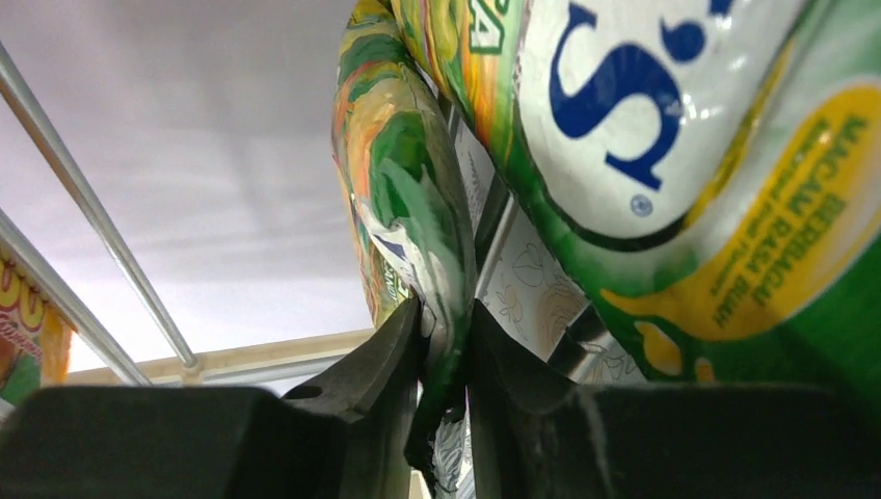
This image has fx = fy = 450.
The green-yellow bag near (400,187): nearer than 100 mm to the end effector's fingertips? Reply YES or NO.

YES.

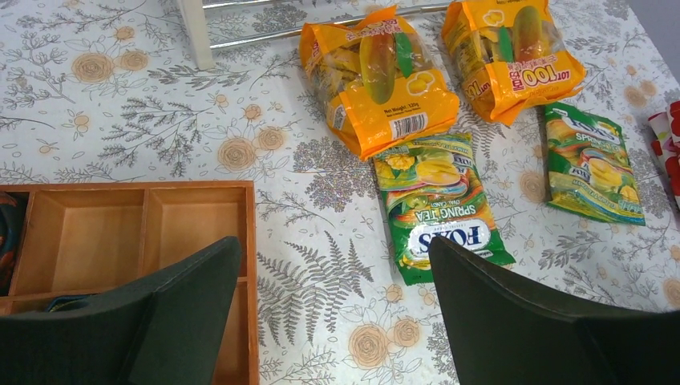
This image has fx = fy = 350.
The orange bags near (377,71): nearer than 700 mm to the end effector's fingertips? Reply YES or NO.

YES.

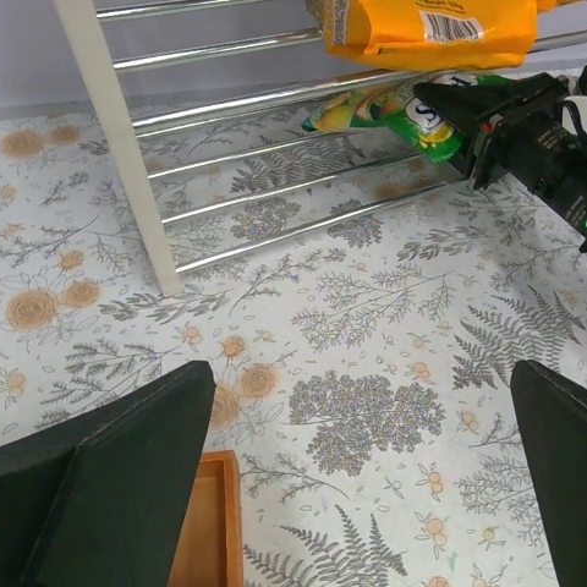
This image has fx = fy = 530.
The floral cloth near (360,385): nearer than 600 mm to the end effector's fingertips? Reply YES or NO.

YES.

